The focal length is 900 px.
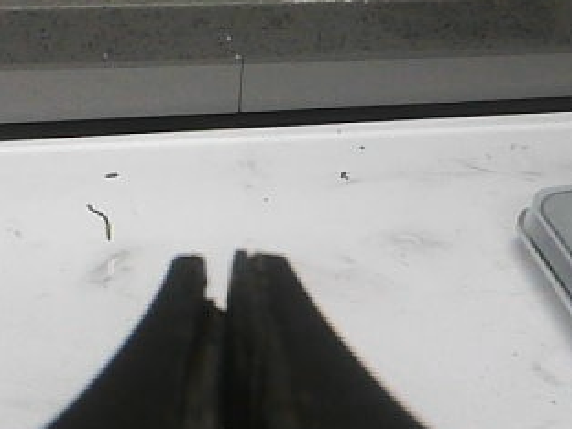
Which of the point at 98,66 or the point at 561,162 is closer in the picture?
the point at 98,66

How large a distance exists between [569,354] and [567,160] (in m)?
0.177

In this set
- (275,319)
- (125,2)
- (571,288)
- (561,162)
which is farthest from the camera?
(561,162)

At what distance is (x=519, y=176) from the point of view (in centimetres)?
58.4

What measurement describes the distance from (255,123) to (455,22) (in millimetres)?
147

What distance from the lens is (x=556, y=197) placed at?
1.659 ft

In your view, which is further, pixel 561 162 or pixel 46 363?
pixel 561 162

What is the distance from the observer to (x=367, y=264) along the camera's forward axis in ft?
1.665

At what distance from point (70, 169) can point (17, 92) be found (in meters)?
0.060

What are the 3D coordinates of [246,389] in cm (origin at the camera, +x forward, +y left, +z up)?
(10.1, 0.4, -1.9)

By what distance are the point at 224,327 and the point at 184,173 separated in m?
0.450

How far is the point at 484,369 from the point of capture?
17.93 inches

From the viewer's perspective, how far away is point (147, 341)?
96mm

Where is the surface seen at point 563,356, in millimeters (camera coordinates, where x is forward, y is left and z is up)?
(466, -136, -69)

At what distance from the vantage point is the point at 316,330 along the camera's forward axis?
0.322 feet

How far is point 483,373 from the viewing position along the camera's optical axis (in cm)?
45.3

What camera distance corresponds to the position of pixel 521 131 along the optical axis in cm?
62.7

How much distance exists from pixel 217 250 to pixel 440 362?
13.5cm

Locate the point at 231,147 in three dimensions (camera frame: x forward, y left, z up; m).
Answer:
(0.587, 0.035, 0.044)

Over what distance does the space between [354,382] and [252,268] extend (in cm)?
3.1

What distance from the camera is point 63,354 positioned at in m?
0.441

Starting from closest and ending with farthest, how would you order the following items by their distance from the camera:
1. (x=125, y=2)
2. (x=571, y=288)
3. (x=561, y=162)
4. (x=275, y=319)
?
(x=275, y=319) → (x=571, y=288) → (x=125, y=2) → (x=561, y=162)

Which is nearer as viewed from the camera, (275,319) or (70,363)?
(275,319)
